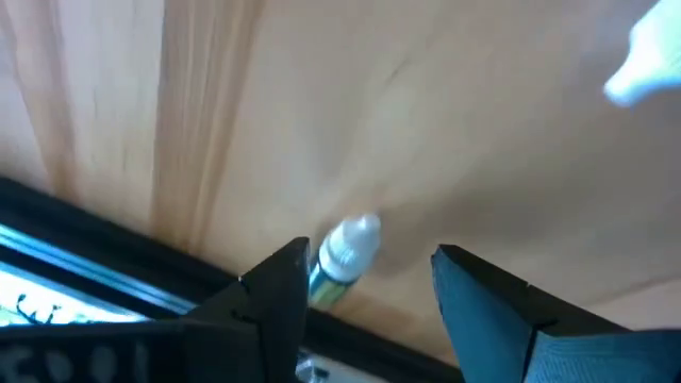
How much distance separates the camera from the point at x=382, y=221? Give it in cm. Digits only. 12.1
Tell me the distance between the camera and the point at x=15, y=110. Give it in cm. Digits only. 12.2
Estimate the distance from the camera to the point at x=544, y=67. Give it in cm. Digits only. 7.5
